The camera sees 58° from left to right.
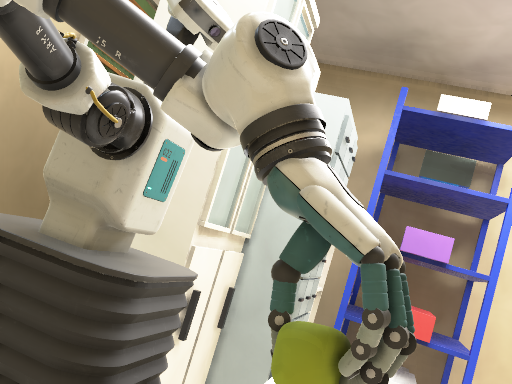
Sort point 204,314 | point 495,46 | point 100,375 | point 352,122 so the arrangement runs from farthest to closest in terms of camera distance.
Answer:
point 495,46
point 352,122
point 204,314
point 100,375

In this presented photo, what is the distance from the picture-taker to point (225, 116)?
36.7 cm

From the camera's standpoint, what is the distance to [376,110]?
466.1 centimetres

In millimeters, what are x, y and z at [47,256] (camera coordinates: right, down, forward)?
(-318, 98, 703)

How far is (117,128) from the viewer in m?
0.695

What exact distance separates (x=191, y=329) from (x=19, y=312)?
4.268 ft

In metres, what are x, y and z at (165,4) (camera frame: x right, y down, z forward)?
(-0.387, -0.802, 1.974)

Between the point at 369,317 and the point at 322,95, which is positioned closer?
the point at 369,317

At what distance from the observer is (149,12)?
11.832 ft

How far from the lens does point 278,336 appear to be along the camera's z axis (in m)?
0.317

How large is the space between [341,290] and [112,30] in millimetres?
4327

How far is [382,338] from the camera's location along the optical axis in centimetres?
29.0

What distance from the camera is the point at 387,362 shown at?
0.937ft

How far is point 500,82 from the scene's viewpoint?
13.611 feet

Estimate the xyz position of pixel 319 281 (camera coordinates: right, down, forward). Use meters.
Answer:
(0.427, 0.602, 3.103)

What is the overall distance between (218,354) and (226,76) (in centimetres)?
215.1

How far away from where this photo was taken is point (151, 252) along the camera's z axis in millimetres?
1793

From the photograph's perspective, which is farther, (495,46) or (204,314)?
(495,46)

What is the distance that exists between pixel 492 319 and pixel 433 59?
92.70 inches

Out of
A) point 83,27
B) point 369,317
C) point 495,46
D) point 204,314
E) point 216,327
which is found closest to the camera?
point 369,317

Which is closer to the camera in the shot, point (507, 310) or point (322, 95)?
point (322, 95)

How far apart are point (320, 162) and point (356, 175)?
4389 mm

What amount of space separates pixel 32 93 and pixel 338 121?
73.84 inches
